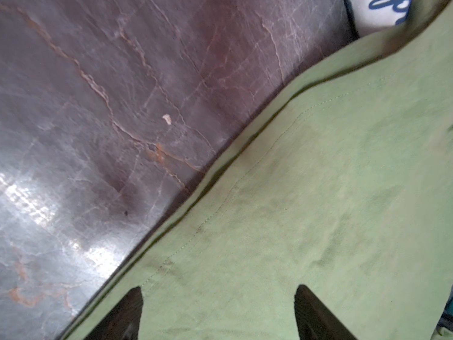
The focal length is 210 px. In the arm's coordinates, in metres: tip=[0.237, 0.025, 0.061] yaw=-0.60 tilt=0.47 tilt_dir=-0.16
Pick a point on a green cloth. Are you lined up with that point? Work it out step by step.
Green cloth: at (330, 203)
Going straight down, the gripper lands at: (183, 240)
Offset right in the image ≈ 0.135 m
Offset up in the image ≈ 0.006 m
Image right, in the arm's axes = (cos(yaw), sin(yaw)) = (cos(-0.60), sin(-0.60)) = (0.825, -0.565)
Image up, in the arm's axes = (-sin(yaw), cos(yaw)) = (0.565, 0.825)
Move = offset right * image right + offset up * image up = 0.135 * (0.825, -0.565) + 0.006 * (0.565, 0.825) = (0.115, -0.071) m
Target = tip + move = (0.237, 0.025) + (0.115, -0.071) = (0.352, -0.046) m
Length of the move = sqrt(0.115^2 + (-0.071)^2) = 0.135 m
Lined up (within 0.02 m)? 0.135 >= 0.02, so no
